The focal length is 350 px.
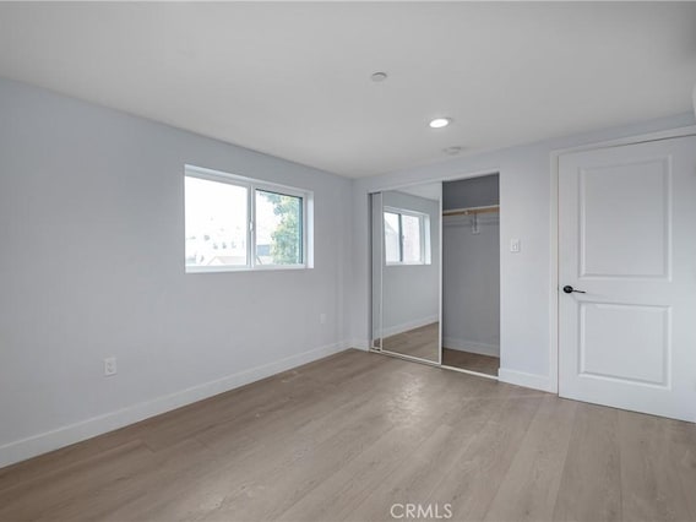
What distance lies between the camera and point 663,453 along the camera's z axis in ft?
7.33

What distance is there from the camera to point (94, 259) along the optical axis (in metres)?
2.35

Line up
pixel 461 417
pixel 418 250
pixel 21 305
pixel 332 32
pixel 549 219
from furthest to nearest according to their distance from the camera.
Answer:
pixel 418 250 > pixel 549 219 > pixel 461 417 > pixel 21 305 > pixel 332 32

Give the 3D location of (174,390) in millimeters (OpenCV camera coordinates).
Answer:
(-1425, 1059, 2804)

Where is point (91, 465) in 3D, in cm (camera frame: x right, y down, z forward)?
(-154, 122, 202)

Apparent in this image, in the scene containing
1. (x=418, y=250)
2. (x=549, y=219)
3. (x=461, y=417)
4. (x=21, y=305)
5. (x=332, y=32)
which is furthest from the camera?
(x=418, y=250)

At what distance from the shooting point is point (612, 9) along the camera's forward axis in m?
1.57

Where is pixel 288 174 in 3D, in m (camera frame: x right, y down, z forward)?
(-0.66, -0.95, 3.82)

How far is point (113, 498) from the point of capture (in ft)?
5.74

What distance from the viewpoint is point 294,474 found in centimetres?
196

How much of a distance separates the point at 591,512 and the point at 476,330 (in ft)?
9.40

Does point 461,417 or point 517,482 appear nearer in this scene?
point 517,482

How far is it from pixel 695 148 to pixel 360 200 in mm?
3103

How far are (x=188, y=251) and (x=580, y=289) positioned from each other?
11.1ft

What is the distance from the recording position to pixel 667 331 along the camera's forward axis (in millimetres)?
2745

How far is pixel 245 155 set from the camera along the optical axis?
132 inches

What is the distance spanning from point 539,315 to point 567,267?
50 cm

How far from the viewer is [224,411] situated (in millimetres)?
2776

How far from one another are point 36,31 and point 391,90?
187cm

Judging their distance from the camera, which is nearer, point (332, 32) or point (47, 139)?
point (332, 32)

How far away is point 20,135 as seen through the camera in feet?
6.71

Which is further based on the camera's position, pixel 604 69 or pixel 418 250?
pixel 418 250

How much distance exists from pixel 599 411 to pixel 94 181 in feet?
13.7
